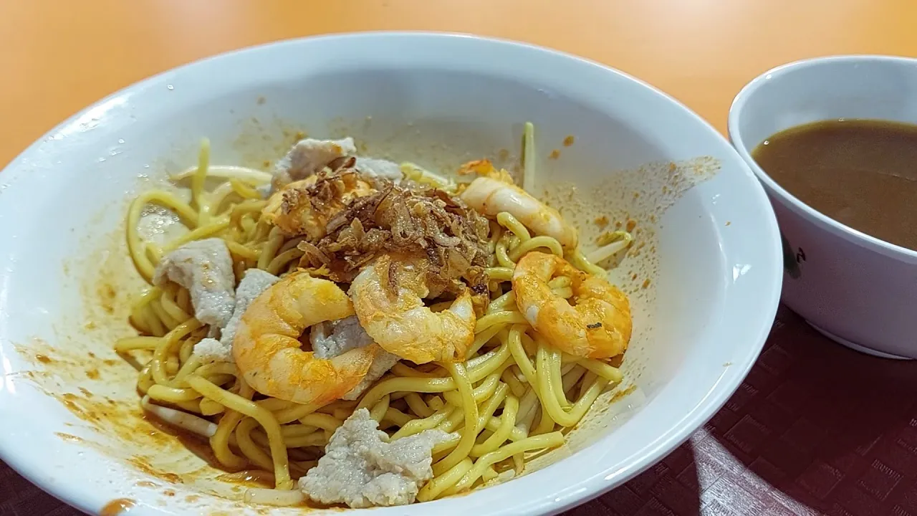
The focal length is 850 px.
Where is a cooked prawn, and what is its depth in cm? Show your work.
Pixel: (281, 342)
Edges: (265, 291), (333, 399)
Span in pixels = sqrt((333 - 265)^2 + (399 - 291)^2) = 128 px
Actual span: about 3.4 cm
Distance from the camera = focal length * actual span / span in pixels = 850 * 3.4 / 128 = 22.6 cm
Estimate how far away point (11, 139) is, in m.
0.33
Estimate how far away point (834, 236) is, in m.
0.23
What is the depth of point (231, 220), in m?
0.29
